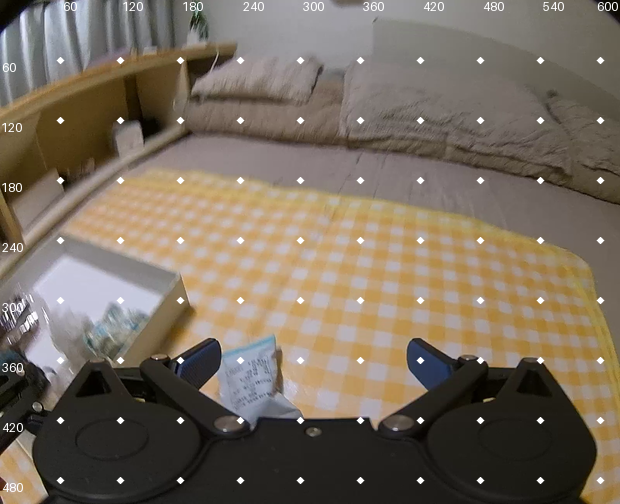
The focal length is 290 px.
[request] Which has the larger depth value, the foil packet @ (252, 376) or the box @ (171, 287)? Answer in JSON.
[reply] {"value": "box"}
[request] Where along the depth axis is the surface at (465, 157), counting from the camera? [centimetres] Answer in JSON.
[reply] {"value_cm": 65.5}
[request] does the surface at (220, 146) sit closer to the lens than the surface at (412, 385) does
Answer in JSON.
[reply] {"value": false}
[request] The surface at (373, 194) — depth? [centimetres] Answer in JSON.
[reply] {"value_cm": 52.5}
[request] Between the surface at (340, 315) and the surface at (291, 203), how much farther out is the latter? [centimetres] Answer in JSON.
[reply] {"value_cm": 18.3}
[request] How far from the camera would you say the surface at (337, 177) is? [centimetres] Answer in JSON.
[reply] {"value_cm": 58.5}
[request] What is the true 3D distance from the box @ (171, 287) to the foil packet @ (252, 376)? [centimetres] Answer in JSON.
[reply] {"value_cm": 13.5}
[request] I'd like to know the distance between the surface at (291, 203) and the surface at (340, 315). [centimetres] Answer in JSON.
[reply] {"value_cm": 25.9}
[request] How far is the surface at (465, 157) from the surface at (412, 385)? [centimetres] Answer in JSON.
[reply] {"value_cm": 65.2}
